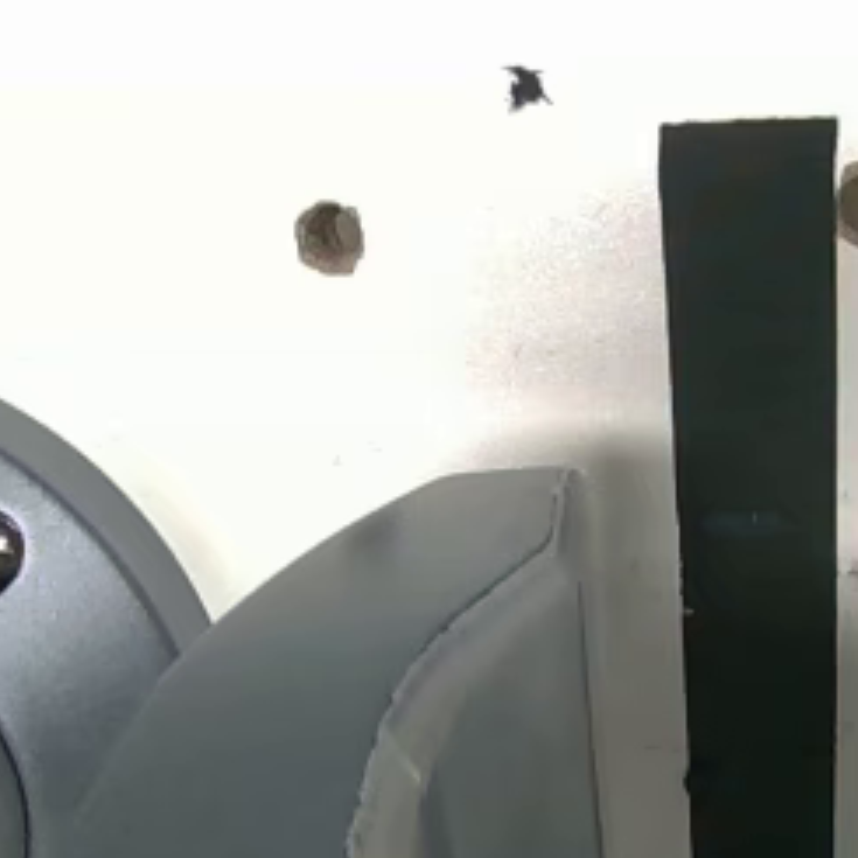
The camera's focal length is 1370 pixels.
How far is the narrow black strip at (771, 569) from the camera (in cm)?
17.2
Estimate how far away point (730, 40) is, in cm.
15.0
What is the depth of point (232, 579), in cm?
18.8
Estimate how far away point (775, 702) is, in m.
0.183
